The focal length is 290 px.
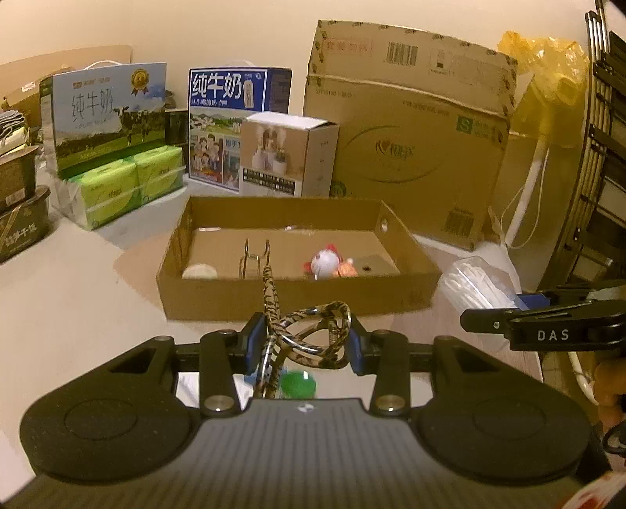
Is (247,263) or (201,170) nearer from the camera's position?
(247,263)

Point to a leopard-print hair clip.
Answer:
(309, 333)

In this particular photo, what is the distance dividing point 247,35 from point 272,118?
95.2 cm

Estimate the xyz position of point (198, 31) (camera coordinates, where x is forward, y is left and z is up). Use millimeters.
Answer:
(1110, 545, 1100)

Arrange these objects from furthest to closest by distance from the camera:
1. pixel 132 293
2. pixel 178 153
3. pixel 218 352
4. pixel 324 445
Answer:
pixel 178 153, pixel 132 293, pixel 218 352, pixel 324 445

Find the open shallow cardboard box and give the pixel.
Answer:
[297, 303]

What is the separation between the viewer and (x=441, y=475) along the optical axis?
36mm

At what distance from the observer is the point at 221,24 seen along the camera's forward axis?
1.053 m

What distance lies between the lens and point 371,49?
1.450ft

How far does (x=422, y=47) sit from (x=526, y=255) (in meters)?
0.866

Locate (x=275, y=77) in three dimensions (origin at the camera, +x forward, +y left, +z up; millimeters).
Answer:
(505, 60, 337)

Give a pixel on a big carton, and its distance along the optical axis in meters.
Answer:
[411, 137], 0.484 meters

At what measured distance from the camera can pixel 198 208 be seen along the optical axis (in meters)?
0.460

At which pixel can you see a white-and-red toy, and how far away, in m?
(326, 264), 0.378 m

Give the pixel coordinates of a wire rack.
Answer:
(256, 258)

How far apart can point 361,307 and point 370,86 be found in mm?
395

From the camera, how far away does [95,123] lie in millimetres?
415

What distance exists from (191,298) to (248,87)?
1.431 feet

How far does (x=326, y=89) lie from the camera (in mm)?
509

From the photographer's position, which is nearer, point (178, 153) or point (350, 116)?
point (350, 116)

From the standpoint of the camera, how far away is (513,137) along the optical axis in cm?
71.9

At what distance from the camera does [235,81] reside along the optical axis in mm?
519
